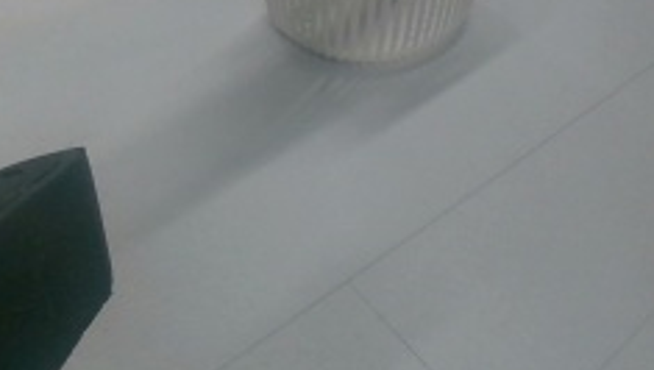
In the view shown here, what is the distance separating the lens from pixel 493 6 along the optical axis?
0.37 meters

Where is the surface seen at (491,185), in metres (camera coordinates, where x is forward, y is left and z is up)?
(0.283, -0.078, 0.000)

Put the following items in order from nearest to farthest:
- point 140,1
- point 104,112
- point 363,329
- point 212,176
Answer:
point 363,329 < point 212,176 < point 104,112 < point 140,1

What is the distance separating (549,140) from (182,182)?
181mm

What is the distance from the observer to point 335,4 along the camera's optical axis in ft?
0.97

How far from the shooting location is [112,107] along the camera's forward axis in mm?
302

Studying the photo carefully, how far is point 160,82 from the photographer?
1.031 feet

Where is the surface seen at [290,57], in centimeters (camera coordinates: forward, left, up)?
(33.1, 1.9, 6.8)

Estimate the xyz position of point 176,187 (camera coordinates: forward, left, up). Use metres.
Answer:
(0.273, 0.066, -0.002)

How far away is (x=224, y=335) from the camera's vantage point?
23.0 centimetres

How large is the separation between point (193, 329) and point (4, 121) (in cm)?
14.3

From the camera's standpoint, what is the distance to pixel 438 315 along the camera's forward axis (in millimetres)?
239

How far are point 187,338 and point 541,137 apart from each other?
19.6 centimetres

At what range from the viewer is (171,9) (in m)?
0.35

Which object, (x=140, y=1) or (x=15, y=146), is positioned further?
(x=140, y=1)

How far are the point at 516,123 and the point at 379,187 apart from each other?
0.283ft

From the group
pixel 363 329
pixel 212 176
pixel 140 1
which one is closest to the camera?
pixel 363 329

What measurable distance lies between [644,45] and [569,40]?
0.05 metres

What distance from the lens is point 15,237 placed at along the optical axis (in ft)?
0.23

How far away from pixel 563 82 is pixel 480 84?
0.161ft

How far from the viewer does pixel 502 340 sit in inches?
9.17

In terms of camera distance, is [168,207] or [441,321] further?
[168,207]

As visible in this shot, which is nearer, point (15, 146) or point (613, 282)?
point (613, 282)
